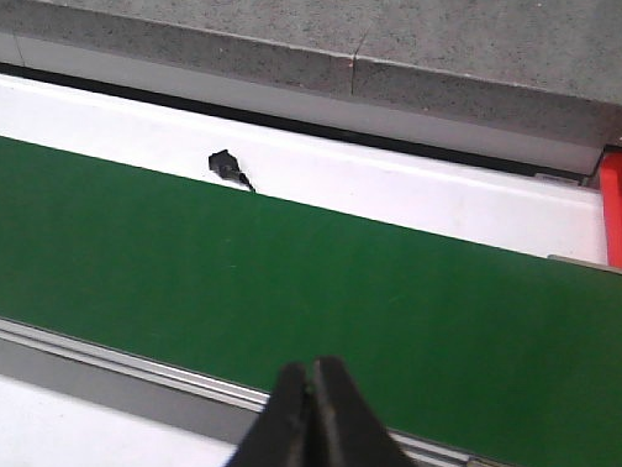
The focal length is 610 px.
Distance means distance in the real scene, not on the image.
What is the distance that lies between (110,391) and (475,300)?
229 mm

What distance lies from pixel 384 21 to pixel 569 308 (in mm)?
324

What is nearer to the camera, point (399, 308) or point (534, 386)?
point (534, 386)

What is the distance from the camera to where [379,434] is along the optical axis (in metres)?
0.084

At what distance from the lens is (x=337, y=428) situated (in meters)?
0.086

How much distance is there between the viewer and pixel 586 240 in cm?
51.0

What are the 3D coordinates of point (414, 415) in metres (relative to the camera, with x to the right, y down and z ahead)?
(0.053, 0.094, 0.314)

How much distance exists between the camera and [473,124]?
21.64 inches

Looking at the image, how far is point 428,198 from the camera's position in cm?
54.1

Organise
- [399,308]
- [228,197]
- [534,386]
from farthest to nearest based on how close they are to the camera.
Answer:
[228,197] > [399,308] > [534,386]

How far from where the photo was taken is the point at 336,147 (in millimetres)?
589

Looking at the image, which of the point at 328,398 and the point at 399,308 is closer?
the point at 328,398

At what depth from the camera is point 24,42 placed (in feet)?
2.070

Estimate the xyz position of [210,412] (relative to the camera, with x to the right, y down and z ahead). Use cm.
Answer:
(-5.8, 10.2, 34.9)

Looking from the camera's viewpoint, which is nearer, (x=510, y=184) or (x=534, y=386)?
(x=534, y=386)

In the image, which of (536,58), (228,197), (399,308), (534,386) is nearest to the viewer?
(534,386)

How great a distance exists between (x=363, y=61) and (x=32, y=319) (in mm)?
332

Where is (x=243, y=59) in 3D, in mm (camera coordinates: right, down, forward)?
(-61, -157, 554)

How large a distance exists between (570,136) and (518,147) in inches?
1.96

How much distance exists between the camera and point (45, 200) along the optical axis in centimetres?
42.0

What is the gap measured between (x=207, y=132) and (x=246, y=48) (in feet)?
0.310

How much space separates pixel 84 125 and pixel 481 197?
386 mm

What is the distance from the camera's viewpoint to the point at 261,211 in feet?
1.363
